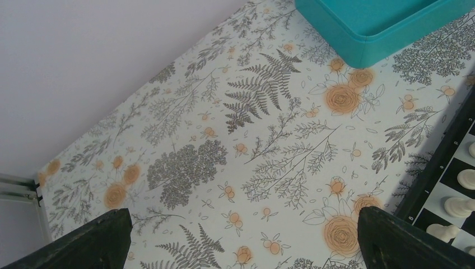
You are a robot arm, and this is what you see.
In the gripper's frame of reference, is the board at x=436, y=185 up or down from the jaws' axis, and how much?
The TCP, moving up or down in the gripper's own frame to center on the board at x=436, y=185, needs to go 80 millimetres down.
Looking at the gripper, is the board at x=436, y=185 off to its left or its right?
That's right.
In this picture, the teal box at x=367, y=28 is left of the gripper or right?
Right!
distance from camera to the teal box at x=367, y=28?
356 millimetres or so.
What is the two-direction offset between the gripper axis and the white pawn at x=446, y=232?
Translate 191 millimetres to the right and 107 millimetres down.
